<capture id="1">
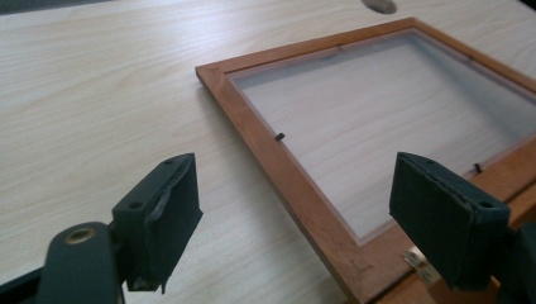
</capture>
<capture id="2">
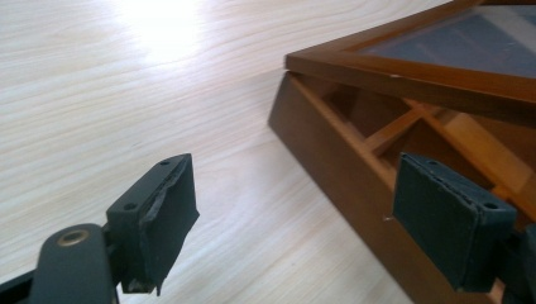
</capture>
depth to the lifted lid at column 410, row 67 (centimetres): 13.1
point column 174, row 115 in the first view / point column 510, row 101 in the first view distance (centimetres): 33.5
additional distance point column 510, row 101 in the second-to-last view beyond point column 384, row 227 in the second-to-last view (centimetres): 9.8
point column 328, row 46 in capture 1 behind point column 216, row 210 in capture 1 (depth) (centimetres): 9.4
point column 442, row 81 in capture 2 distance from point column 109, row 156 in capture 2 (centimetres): 18.7
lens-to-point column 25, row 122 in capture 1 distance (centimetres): 18.7
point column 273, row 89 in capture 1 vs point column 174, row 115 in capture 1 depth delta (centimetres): 3.1
